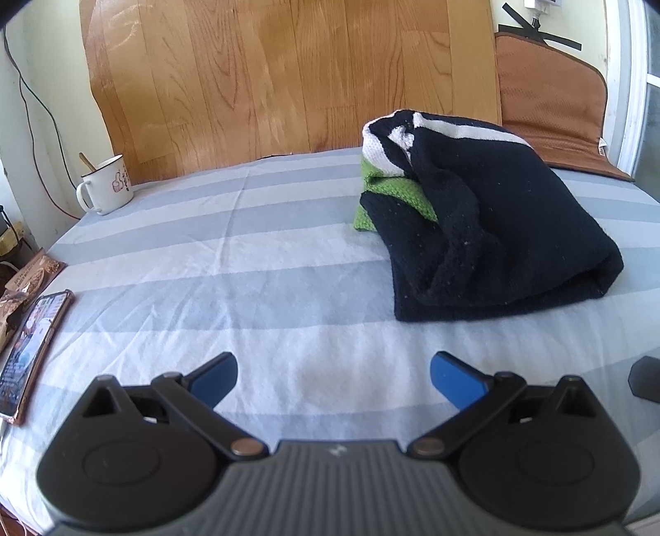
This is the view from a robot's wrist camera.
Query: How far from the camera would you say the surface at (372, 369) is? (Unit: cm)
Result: 16.4 cm
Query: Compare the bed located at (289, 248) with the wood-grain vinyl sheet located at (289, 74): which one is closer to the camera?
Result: the bed
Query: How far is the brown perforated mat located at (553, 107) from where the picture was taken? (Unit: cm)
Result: 41.8 cm
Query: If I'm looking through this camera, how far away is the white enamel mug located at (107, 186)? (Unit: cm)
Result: 39.4 cm
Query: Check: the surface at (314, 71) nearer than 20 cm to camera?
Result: nope
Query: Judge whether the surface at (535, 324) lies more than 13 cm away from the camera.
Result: yep
